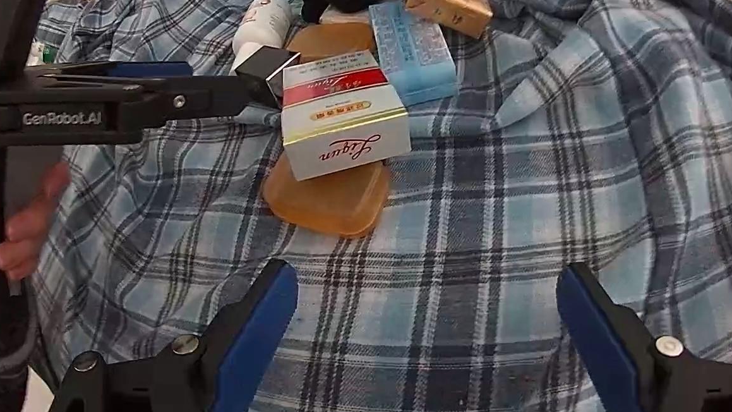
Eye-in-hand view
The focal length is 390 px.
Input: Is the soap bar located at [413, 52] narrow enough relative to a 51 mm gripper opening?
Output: Yep.
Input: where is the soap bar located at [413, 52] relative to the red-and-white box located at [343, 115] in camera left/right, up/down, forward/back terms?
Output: 29 mm to the right, 43 mm up, 52 mm forward.
